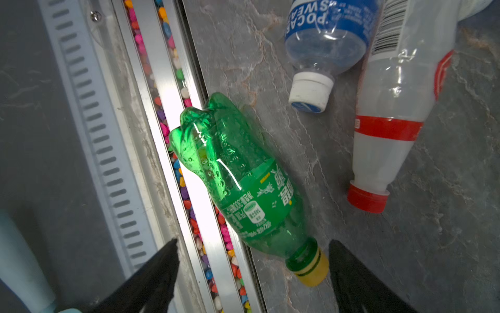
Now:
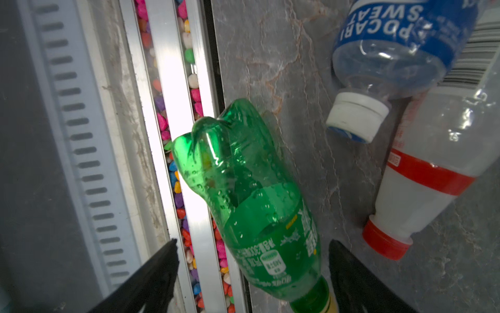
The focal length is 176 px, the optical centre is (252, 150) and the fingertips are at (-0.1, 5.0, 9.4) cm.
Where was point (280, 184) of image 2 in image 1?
[253, 150]
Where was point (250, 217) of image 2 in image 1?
[232, 179]
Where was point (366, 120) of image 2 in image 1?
[314, 90]
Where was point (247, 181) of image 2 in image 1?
[225, 148]
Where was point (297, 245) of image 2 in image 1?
[272, 196]
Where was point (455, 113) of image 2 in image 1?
[390, 72]
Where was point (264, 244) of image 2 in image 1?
[244, 196]
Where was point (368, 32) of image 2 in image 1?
[298, 25]
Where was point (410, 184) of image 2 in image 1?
[373, 140]
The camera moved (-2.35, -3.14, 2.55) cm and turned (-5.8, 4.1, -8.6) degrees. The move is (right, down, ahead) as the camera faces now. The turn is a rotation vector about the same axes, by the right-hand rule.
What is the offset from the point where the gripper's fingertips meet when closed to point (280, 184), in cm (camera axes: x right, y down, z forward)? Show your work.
In image 1: (253, 150)
Lens distortion: small
Corrected for the turn = (253, 150) rotated by (5.8, -4.1, 8.6) degrees = (242, 131)
Disparity in y = 131 - 184 = -53 px
Pixels from centre = 131 - 150 = -19 px
Depth = (focal length × move down - pixels from centre × move ahead) / disparity = (176 × (-3.14) - (-19) × 2.55) / (-53) = (-552.64 - (-48.45)) / (-53) = -504.19 / (-53) = 9.5 cm
Right of the camera = (x - centre x) × depth / focal length = (280 - 252) × 9.5 / 176 = 1.5 cm
Down from the camera = (y - centre y) × depth / focal length = (184 - 150) × 9.5 / 176 = 1.8 cm
Offset = (right, down, depth) - fingertips = (1.5, 1.8, 9.5) - (-0.1, 5.0, 9.4) = (1.6, -3.2, 0.1) cm
Between the fingers? no
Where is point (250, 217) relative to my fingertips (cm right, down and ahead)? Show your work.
In image 1: (232, 179)
Lens distortion: small
Corrected for the turn = (232, 179) rotated by (5.8, -4.1, 8.6) degrees = (217, 157)
Disparity in y = 157 - 217 = -60 px
Pixels from centre = 157 - 150 = 7 px
Depth = (focal length × move down - pixels from centre × move ahead) / disparity = (176 × (-3.14) - 7 × 2.55) / (-60) = (-552.64 - 17.85) / (-60) = -570.49 / (-60) = 9.5 cm
Right of the camera ≈ -0.1 cm
Down from the camera ≈ 3.4 cm
Offset = (right, down, depth) - fingertips = (-0.1, 3.4, 9.5) - (-0.1, 5.0, 9.4) = (0.0, -1.6, 0.1) cm
Between the fingers? maybe
